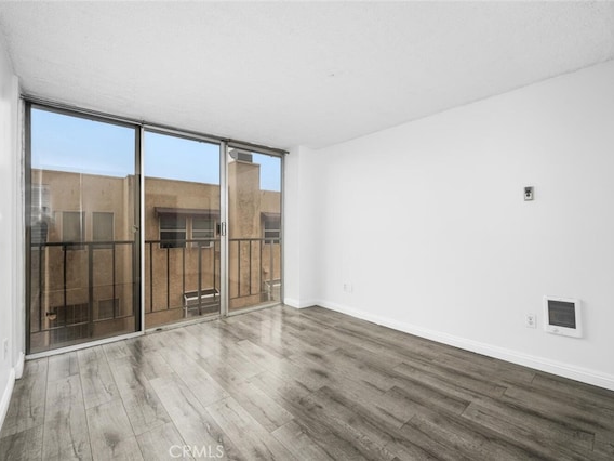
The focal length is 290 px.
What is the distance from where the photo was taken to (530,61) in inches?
79.5

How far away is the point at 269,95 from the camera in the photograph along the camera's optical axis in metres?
2.61

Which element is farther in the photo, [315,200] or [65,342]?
[315,200]

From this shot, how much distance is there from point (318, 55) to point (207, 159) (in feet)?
7.33

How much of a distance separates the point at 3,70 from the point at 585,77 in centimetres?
409

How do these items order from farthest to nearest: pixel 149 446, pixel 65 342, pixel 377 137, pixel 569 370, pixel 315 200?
pixel 315 200, pixel 377 137, pixel 65 342, pixel 569 370, pixel 149 446

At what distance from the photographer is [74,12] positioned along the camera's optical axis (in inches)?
64.5

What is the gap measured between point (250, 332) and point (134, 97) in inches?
101

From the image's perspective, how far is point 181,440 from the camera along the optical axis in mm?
1597

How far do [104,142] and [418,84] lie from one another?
3.11 m

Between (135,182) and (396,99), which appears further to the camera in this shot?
(135,182)

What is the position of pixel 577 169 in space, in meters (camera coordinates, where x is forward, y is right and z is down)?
(2.13, 2.06, -0.47)

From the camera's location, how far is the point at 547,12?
1566mm

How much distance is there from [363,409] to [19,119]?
11.7 ft

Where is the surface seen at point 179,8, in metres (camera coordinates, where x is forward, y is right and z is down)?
(1.59, -0.69, -1.20)

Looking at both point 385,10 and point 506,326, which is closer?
point 385,10

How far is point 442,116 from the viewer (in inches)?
116

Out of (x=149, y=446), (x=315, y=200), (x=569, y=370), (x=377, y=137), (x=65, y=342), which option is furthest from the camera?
(x=315, y=200)

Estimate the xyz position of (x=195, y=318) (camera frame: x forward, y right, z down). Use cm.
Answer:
(365, -139, 110)

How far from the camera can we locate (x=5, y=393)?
1957 mm

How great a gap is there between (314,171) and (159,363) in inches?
122

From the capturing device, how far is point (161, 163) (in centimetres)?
341

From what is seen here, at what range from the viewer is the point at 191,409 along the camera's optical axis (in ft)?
6.13
